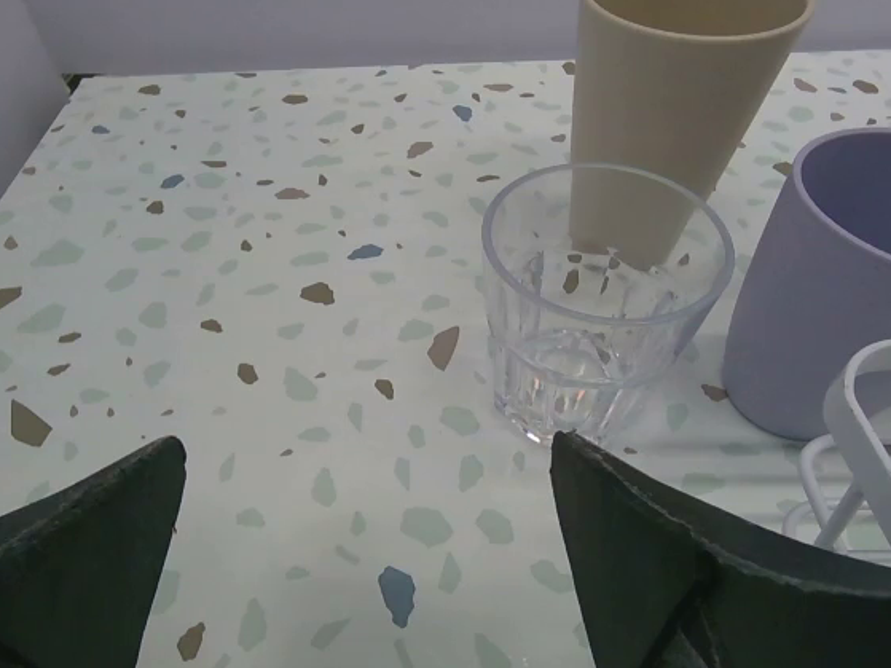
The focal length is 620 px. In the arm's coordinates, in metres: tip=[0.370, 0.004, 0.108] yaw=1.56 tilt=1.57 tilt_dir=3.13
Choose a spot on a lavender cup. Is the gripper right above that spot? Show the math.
Lavender cup: at (824, 276)
Going straight down, the gripper lands at: (398, 596)
Offset right in the image ≈ 0.139 m
Offset up in the image ≈ 0.062 m
Image right, in the arm's axes = (cos(yaw), sin(yaw)) = (cos(1.56), sin(1.56)) = (0.011, 1.000)
Image up, in the arm's axes = (-sin(yaw), cos(yaw)) = (-1.000, 0.011)
Move = offset right × image right + offset up × image up = 0.139 × (0.011, 1.000) + 0.062 × (-1.000, 0.011) = (-0.060, 0.140) m
New position = tip + move = (0.370, 0.004) + (-0.060, 0.140) = (0.310, 0.144) m
Length of the move = √((-0.060)² + 0.140²) = 0.152 m
Lined up (within 0.02 m)? 0.152 ≥ 0.02, so no
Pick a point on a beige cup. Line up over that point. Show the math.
Beige cup: at (684, 93)
Going straight down, the gripper lands at: (398, 596)
Offset right in the image ≈ 0.116 m
Offset up in the image ≈ 0.145 m
Image right, in the arm's axes = (cos(yaw), sin(yaw)) = (cos(1.56), sin(1.56)) = (0.011, 1.000)
Image up, in the arm's axes = (-sin(yaw), cos(yaw)) = (-1.000, 0.011)
Move = offset right × image right + offset up × image up = 0.116 × (0.011, 1.000) + 0.145 × (-1.000, 0.011) = (-0.144, 0.118) m
New position = tip + move = (0.370, 0.004) + (-0.144, 0.118) = (0.226, 0.122) m
Length of the move = √((-0.144)² + 0.118²) = 0.186 m
Lined up to begin with (within 0.02 m)? 0.186 ≥ 0.02, so no
